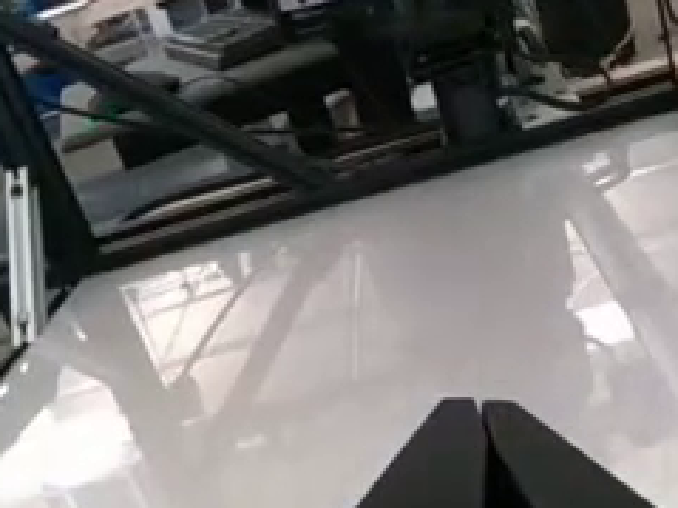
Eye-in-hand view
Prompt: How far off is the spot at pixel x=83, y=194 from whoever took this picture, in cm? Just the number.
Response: 81.5

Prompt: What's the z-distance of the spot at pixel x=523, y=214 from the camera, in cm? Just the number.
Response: 58.6

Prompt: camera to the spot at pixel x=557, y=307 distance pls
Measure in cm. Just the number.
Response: 46.4

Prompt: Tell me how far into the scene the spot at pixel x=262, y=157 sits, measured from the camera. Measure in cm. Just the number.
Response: 75.9

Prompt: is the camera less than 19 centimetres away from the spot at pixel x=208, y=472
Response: no

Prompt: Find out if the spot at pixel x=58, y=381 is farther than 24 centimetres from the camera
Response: yes

